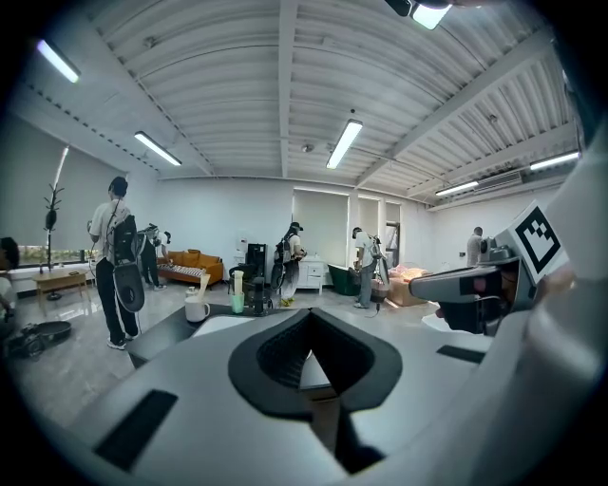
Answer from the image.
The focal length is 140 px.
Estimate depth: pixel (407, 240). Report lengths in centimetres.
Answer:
Roughly 381.8 cm.
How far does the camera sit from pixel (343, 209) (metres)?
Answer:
Roughly 3.711 m.
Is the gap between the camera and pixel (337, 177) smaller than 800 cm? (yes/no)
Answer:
Yes.
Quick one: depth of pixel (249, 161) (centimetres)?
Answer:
Roughly 282.8 cm.
